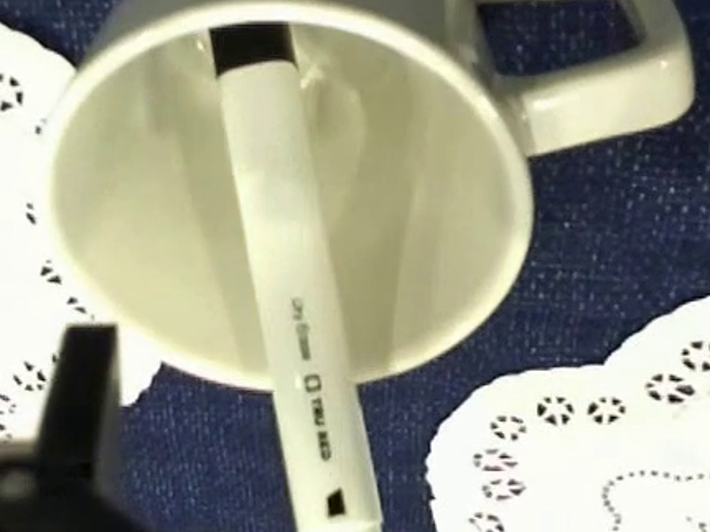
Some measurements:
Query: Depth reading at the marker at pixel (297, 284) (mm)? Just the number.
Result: 249
